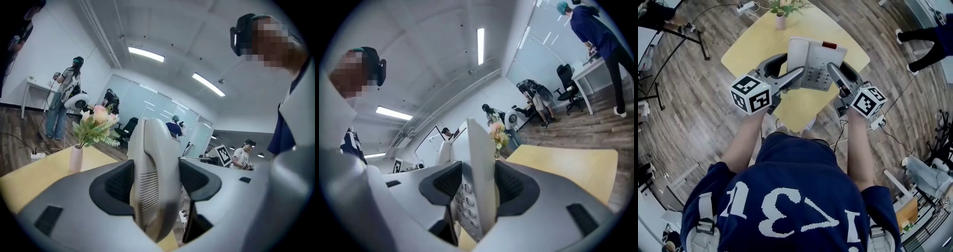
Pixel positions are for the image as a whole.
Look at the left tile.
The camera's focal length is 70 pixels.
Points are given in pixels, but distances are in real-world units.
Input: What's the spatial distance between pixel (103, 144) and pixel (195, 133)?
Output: roughly 3858 mm
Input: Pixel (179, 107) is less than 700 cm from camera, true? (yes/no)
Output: Yes
